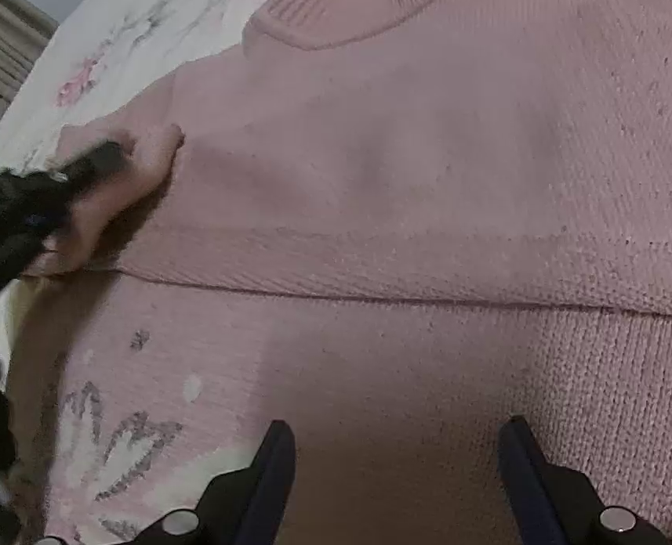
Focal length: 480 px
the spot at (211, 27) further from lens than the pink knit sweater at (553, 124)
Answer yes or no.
yes
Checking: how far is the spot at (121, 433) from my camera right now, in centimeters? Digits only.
20.1
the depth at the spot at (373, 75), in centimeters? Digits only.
21.6
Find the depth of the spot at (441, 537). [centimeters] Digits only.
10.8
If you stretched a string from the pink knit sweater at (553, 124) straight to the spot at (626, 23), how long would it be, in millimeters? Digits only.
58
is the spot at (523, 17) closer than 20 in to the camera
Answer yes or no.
yes
